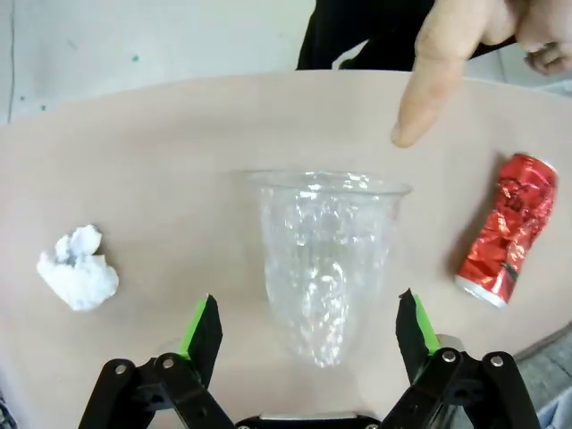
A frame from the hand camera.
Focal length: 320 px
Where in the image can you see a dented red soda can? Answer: x=508, y=228
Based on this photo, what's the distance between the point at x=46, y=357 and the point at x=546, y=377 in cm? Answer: Looks like 48.2 cm.
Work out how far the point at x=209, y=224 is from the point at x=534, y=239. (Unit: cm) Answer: That's roughly 25.1 cm.
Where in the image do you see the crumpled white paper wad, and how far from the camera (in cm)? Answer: x=78, y=267, 17.7 cm
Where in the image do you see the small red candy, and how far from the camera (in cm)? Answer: This photo doesn't show any small red candy.
